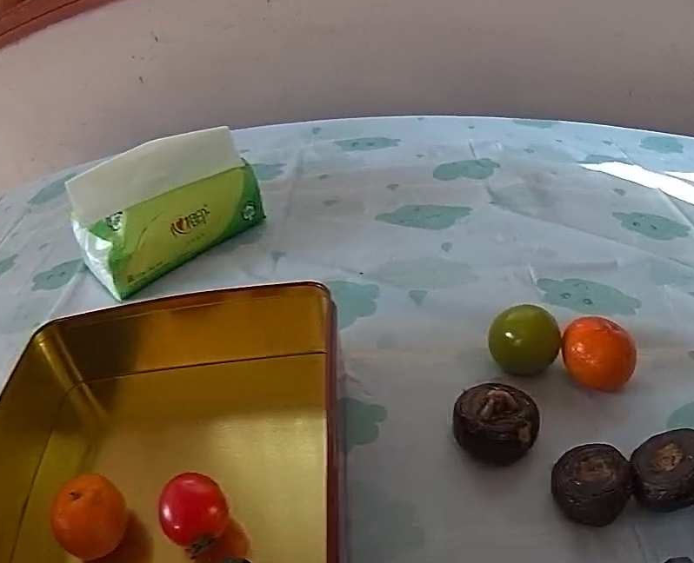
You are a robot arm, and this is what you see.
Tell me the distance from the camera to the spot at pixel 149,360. 290 millimeters
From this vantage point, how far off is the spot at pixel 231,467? 238 millimeters
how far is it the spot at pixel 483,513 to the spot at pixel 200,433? 145 millimeters
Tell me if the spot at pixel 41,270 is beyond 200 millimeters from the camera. Yes
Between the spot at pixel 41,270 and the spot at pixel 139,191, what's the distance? 161 millimeters
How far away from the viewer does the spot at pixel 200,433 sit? 257 millimeters
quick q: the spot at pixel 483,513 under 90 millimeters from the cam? No
